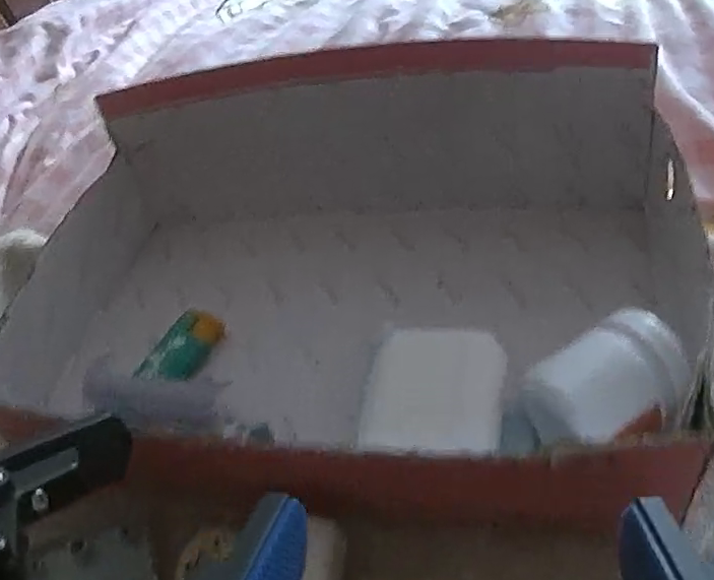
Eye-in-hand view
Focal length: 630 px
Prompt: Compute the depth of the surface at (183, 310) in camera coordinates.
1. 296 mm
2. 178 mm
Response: 1. 296 mm

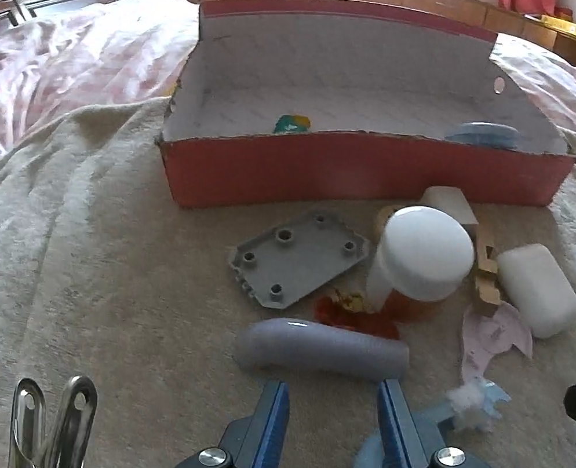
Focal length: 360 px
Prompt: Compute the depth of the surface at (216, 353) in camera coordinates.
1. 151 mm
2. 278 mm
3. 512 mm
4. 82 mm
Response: 1. 151 mm

